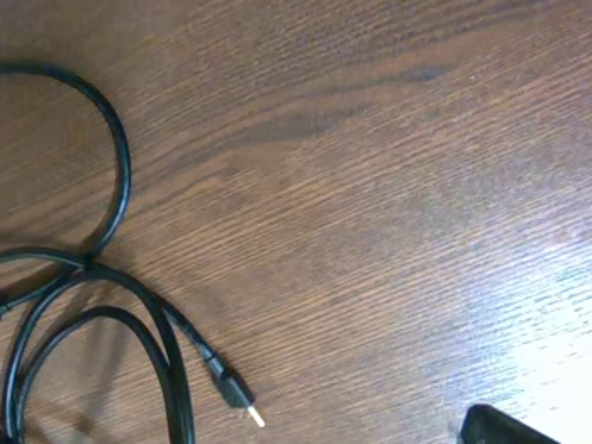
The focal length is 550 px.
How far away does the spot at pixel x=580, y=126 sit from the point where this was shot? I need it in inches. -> 9.9
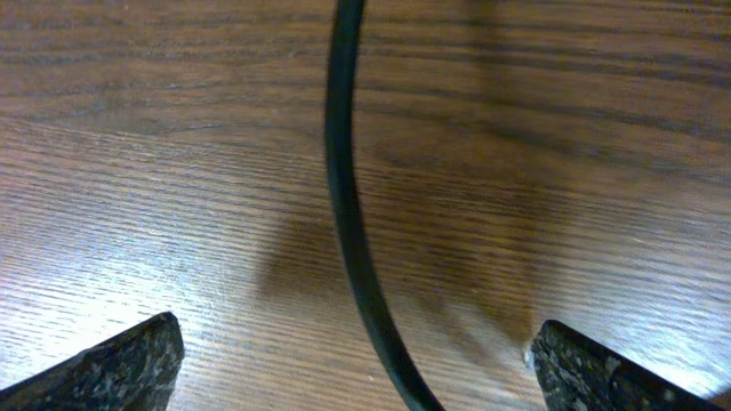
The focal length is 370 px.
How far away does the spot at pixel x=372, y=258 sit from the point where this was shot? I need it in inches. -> 4.1
